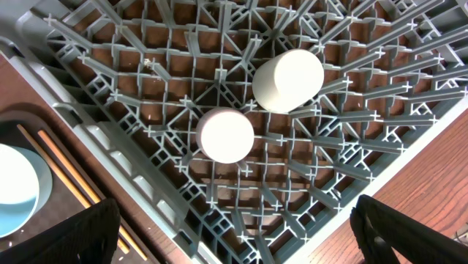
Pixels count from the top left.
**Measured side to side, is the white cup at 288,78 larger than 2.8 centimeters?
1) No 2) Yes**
2

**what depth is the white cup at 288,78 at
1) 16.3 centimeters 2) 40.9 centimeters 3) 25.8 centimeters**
3

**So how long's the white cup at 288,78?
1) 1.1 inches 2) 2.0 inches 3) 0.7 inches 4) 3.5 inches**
4

